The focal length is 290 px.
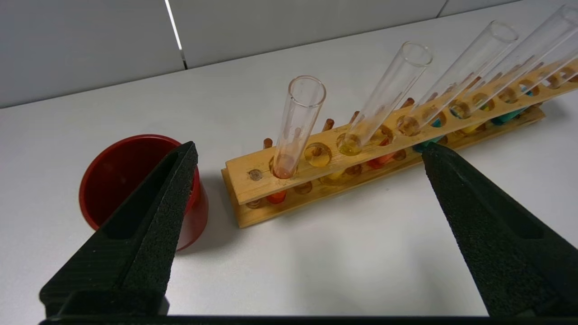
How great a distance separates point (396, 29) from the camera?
1.467 feet

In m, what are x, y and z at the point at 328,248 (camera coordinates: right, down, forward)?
(0.042, 0.087, 0.290)

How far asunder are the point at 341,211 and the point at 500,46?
195 millimetres

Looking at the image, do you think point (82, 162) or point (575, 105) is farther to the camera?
point (575, 105)

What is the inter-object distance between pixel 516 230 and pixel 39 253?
0.351 meters

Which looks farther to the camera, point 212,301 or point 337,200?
point 337,200

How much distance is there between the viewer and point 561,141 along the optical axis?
379 mm

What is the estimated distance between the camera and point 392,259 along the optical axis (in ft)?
0.952

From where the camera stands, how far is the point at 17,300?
0.248m

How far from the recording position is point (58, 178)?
29.7 cm

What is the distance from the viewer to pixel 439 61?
0.424 meters

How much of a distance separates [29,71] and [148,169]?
182 mm

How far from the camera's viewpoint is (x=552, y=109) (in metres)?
0.403

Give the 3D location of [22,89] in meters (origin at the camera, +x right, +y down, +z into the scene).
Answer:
(-0.288, -0.077, 0.315)

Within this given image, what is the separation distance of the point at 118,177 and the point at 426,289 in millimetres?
299

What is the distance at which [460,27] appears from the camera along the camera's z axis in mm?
466

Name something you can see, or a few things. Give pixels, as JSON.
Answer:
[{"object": "dark red cup", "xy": [135, 180]}]

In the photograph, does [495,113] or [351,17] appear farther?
[351,17]
